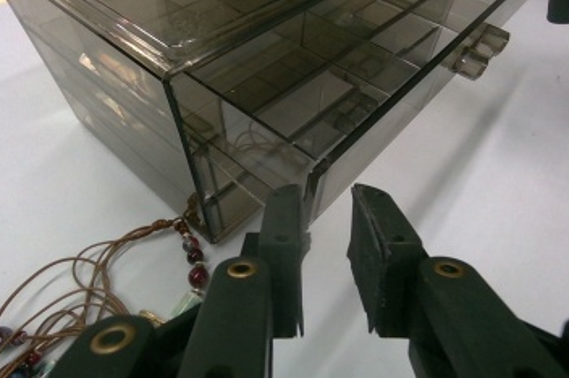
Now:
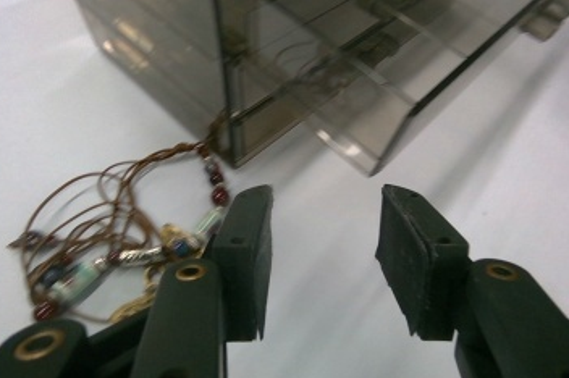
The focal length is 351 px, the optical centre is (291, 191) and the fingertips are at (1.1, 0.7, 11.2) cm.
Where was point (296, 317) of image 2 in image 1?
out of view
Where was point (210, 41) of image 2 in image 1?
[174, 136]
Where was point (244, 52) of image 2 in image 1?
[212, 140]
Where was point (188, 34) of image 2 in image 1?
[155, 128]
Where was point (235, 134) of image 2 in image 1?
[210, 213]
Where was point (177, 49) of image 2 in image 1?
[146, 136]
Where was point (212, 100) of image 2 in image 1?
[184, 184]
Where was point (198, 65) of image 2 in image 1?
[167, 152]
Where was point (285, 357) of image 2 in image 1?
out of view
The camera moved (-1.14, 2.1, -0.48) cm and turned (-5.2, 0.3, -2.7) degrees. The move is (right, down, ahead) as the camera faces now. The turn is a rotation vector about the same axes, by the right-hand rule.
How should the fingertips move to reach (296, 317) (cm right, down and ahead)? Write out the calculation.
In image 1: out of view, so can't triangulate
Estimated depth ~ 15.4 cm
Right of the camera = (x - centre x) * depth / focal length = (296 - 291) * 15.4 / 351 = 0.2 cm
Down from the camera = (y - centre y) * depth / focal length = (317 - 191) * 15.4 / 351 = 5.5 cm
From the fingertips = (right, down, depth) - fingertips = (0.2, 5.5, 15.4) - (1.1, 0.7, 11.2) = (-0.9, 4.8, 4.2) cm
Between the fingers? no
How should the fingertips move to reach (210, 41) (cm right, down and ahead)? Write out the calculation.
In image 1: (174, 136)
Lens distortion: small
Corrected for the turn = (174, 136) rotated by (5.2, -0.3, 2.7) degrees = (173, 97)
Shift in y = 97 - 41 = 56 px
Pixels from centre = 97 - 191 = -94 px
Depth = (focal length * move down - pixels from centre * move ahead) / shift = (351 * 2.1 - (-94) * (-0.48)) / 56 = (737.1 - 45.12) / 56 = 691.98 / 56 = 12.4 cm
Right of the camera = (x - centre x) * depth / focal length = (210 - 291) * 12.4 / 351 = -2.9 cm
Down from the camera = (y - centre y) * depth / focal length = (41 - 191) * 12.4 / 351 = -5.3 cm
From the fingertips = (right, down, depth) - fingertips = (-2.9, -5.3, 12.4) - (1.1, 0.7, 11.2) = (-4.0, -6.0, 1.2) cm
Between the fingers? no
